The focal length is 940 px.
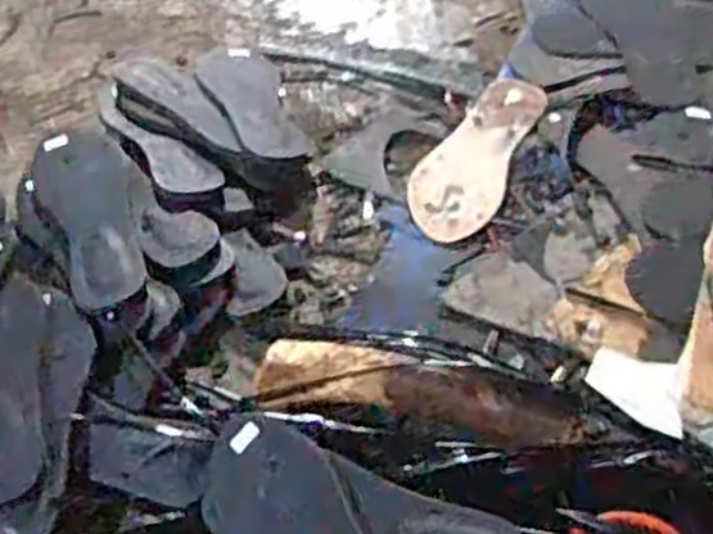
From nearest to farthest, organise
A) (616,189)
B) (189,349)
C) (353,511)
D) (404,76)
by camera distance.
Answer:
(353,511)
(189,349)
(616,189)
(404,76)

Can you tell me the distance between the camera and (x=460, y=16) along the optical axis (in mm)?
1116

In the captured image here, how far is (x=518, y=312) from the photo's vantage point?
0.854m

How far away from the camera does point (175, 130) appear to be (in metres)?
0.970

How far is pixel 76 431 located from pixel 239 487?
0.500 ft

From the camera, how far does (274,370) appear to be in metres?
0.792

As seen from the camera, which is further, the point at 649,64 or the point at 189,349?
the point at 649,64

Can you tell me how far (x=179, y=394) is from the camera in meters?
0.802

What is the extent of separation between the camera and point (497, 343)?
2.735 feet

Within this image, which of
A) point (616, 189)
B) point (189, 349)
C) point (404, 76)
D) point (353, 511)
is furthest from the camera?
point (404, 76)

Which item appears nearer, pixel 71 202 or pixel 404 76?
pixel 71 202

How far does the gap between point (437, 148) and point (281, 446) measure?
38.7 cm

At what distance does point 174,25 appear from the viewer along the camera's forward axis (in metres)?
1.156

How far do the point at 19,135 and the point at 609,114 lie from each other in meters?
0.652

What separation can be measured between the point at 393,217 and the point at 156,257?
23.7 cm

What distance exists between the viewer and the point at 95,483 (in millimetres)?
763

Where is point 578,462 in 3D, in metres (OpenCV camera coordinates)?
(0.170, 0.150, 0.727)

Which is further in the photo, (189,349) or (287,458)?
(189,349)

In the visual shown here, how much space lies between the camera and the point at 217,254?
2.909 feet

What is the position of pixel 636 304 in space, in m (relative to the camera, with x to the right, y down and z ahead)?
(0.249, 0.034, 0.851)

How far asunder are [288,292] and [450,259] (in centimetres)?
15.7

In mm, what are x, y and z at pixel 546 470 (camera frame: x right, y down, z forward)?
(145, 156, 728)

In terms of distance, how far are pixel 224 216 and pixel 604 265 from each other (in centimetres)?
36.5
